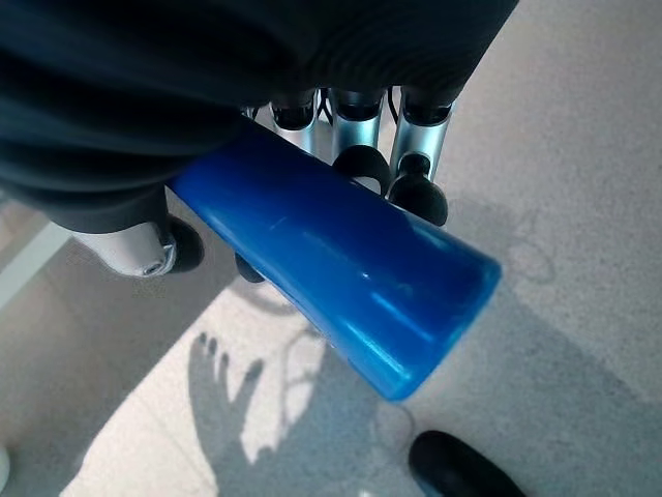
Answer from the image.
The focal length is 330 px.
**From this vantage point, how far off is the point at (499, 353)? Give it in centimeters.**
Roughly 41.4 centimeters.

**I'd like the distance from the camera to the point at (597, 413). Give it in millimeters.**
Roughly 377 millimeters.

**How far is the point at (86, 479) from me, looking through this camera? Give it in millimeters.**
Roughly 444 millimeters.

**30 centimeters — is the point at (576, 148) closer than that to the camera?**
No.

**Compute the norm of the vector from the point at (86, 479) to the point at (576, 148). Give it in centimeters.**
Roughly 83.3 centimeters.

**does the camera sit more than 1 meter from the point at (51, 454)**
No.

